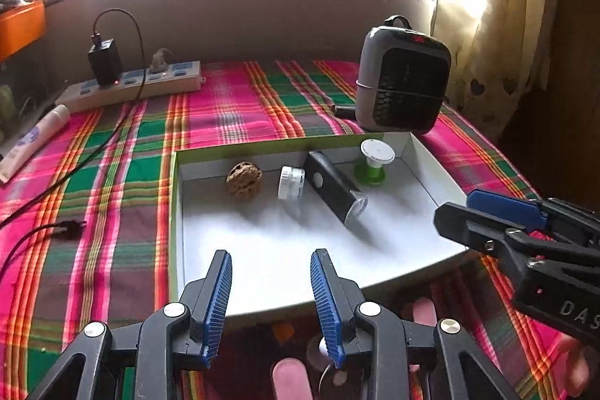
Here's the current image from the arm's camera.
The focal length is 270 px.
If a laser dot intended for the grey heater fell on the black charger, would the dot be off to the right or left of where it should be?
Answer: left
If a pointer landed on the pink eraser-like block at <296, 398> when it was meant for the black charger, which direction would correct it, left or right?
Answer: left
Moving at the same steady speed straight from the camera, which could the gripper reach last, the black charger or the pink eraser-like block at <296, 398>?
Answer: the black charger
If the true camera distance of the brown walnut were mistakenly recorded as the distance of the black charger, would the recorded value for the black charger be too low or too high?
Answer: too low
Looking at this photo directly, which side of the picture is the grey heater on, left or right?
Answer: right
